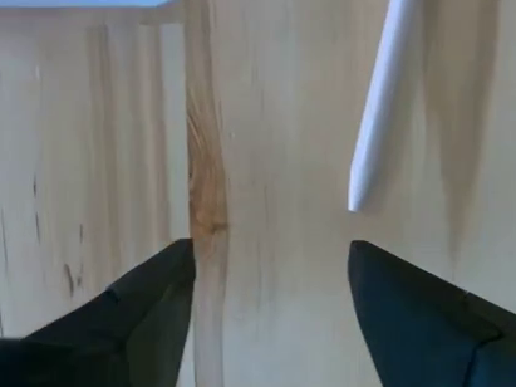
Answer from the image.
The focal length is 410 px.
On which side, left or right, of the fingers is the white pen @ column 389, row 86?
right
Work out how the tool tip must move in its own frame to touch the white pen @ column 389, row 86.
right by 4.4 cm / up by 4.0 cm / forward by 5.8 cm
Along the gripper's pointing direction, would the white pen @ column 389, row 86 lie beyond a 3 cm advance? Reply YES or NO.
YES
